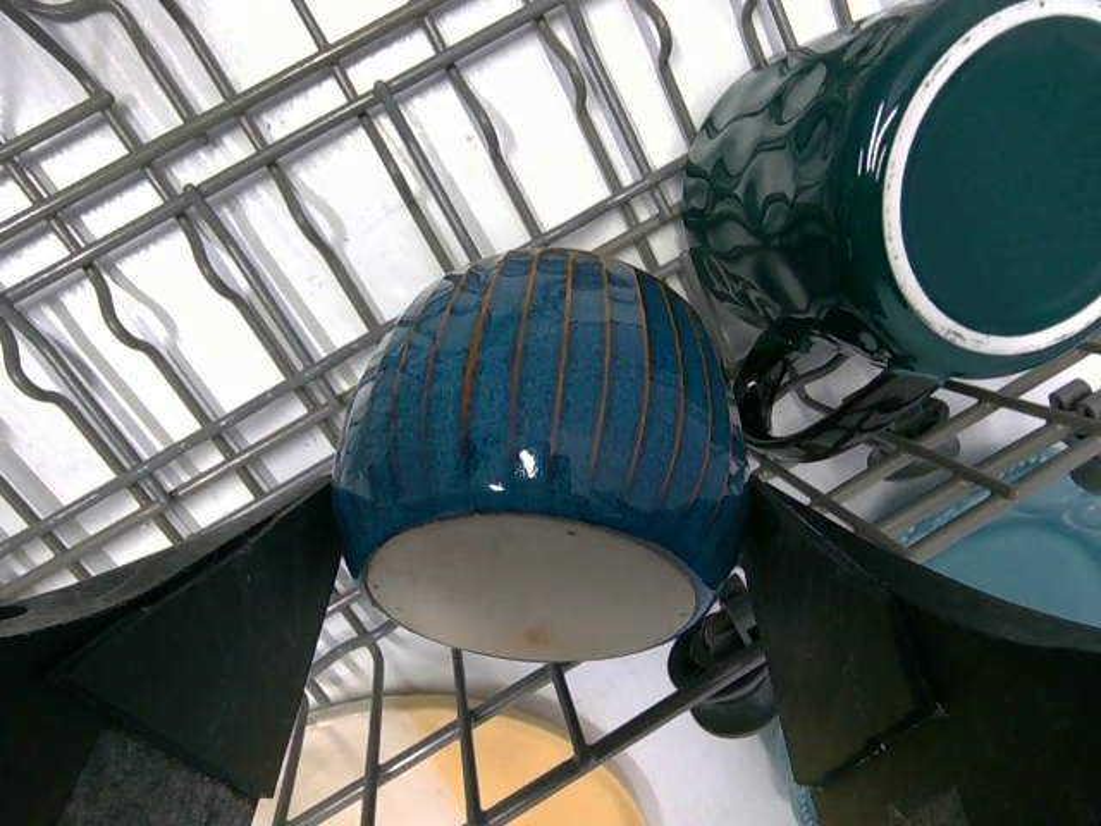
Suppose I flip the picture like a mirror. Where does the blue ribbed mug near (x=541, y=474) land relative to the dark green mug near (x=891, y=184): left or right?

Right.

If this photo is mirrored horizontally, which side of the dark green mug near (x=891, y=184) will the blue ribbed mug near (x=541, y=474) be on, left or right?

Right.

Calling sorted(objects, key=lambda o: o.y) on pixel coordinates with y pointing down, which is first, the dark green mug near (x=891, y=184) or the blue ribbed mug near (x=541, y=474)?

The dark green mug.

